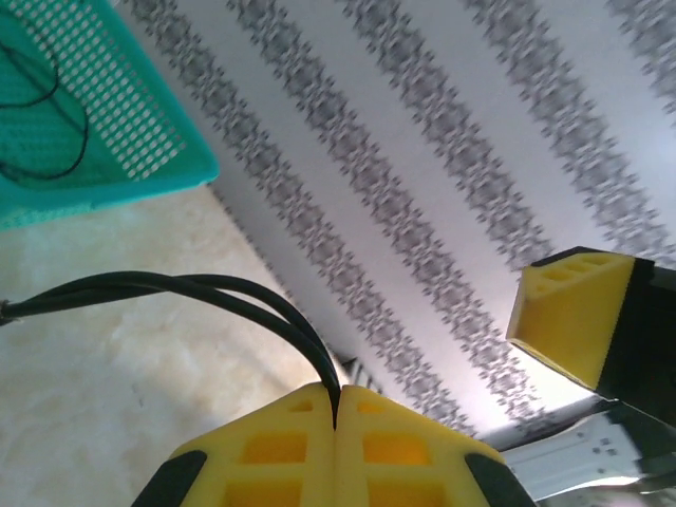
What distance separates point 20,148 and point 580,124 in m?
0.66

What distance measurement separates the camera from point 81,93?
467mm

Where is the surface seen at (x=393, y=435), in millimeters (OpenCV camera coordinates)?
(11, 31, 71)

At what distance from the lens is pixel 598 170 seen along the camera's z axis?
0.57 m

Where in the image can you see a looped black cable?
(211, 287)

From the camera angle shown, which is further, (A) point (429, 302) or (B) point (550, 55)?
(A) point (429, 302)

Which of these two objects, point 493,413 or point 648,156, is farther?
point 493,413

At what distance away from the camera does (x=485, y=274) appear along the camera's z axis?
0.65 meters

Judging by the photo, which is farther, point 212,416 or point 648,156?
point 648,156

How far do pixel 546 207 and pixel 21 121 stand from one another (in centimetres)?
65.5

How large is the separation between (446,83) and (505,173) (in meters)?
0.15

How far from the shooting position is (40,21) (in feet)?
1.50

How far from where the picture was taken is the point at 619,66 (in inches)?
20.89

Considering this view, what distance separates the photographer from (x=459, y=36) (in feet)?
1.84

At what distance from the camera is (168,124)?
465mm

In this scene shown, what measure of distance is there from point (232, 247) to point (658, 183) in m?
0.60

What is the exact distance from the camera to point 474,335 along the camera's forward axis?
688 mm

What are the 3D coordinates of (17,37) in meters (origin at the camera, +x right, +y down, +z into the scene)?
(-0.344, -0.241, 0.452)
